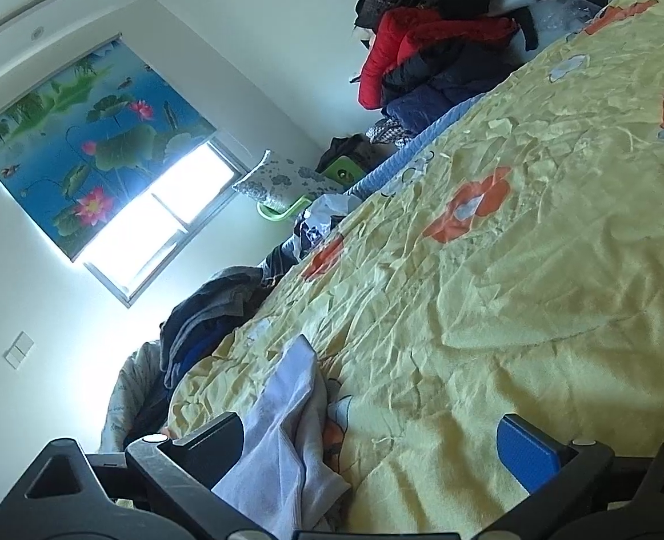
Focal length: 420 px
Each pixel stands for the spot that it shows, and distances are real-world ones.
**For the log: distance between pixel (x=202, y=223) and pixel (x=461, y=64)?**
About 1.66 m.

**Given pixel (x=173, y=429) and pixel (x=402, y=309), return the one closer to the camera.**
Pixel (x=402, y=309).

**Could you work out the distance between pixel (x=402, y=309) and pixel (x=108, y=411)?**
About 1.08 m.

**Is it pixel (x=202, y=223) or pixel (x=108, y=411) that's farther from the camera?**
Pixel (x=202, y=223).

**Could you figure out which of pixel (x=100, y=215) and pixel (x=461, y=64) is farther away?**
Pixel (x=100, y=215).

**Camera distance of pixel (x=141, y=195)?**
About 2.24 m.

